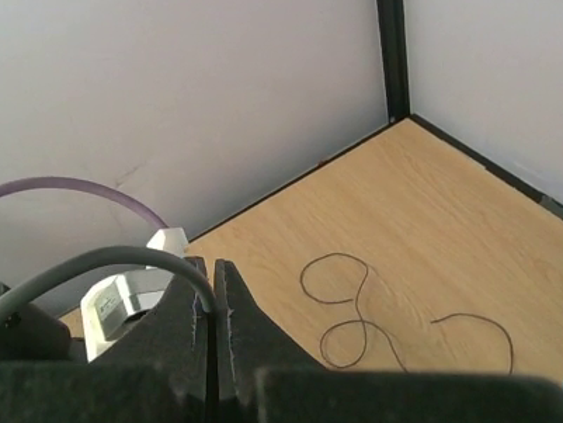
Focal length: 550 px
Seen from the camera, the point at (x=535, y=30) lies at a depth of 0.70 m.
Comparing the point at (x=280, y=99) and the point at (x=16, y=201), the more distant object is the point at (x=280, y=99).
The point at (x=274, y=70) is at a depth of 0.85 m.
